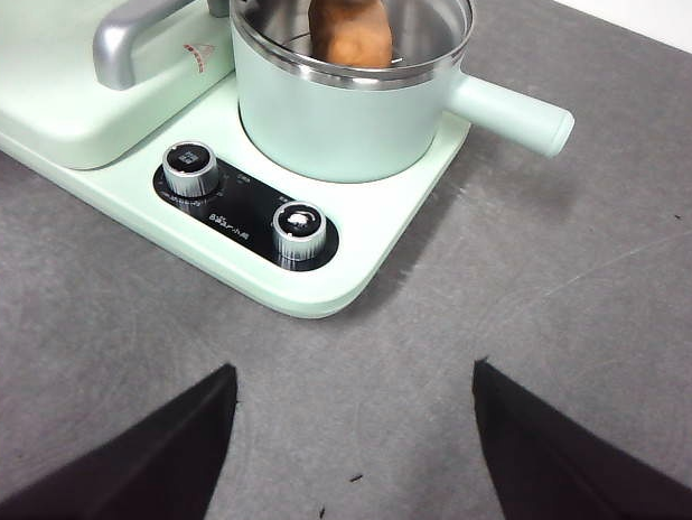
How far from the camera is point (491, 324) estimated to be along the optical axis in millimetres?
370

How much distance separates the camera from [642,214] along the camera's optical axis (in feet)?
1.472

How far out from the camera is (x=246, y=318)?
352 millimetres

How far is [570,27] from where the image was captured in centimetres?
61.5

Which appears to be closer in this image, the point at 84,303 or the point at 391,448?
the point at 391,448

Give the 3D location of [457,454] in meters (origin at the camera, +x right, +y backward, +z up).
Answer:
(0.069, -0.315, -0.121)

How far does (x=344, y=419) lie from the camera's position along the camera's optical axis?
32.0cm

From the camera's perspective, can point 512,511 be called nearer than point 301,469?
Yes

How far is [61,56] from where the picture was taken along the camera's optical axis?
0.349 m

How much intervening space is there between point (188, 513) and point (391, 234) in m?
0.257

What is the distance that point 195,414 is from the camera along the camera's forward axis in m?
0.096

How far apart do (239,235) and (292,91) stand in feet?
0.312

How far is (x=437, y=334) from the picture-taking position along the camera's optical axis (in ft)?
1.184

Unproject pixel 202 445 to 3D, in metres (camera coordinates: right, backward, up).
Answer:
(-0.028, -0.101, -0.037)

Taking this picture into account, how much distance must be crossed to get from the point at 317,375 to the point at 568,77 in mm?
442

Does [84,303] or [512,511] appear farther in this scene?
[84,303]

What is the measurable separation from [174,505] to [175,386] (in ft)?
0.808

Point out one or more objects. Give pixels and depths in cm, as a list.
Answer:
- steamer (344, 119): 31.0 cm
- orange-brown potato (349, 29): 32.2 cm
